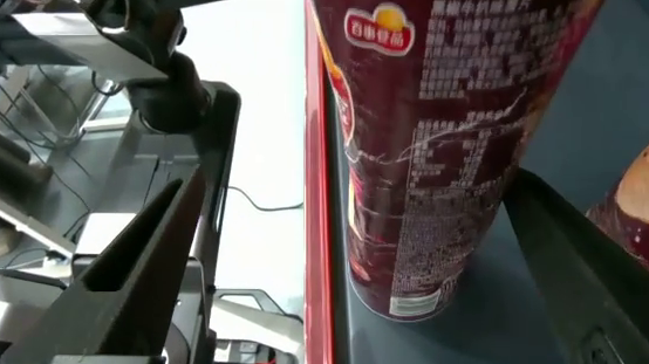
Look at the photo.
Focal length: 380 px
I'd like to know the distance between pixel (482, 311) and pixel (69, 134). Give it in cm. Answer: 202.7 centimeters.
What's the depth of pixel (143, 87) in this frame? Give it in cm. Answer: 43.3 centimeters.
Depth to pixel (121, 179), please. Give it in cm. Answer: 45.9 centimeters.
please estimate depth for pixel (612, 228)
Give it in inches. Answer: 7.1 inches.
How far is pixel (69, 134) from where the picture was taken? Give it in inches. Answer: 69.5 inches.
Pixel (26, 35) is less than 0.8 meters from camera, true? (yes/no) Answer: Yes.
